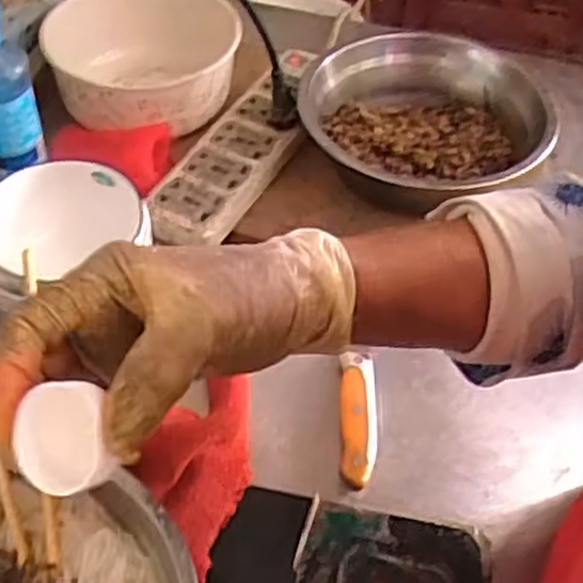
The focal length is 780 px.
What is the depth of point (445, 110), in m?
0.59
